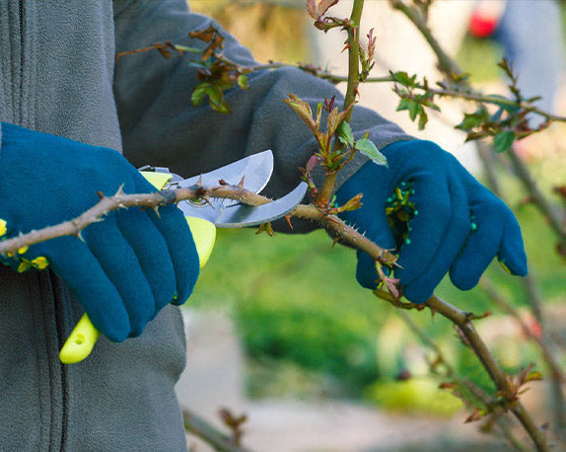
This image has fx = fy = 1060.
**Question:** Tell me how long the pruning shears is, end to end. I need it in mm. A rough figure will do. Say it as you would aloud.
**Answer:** Two hundred one millimetres

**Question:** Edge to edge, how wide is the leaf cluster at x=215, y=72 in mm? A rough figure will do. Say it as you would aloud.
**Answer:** Forty-two millimetres

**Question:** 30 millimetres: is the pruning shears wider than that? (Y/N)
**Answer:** Y

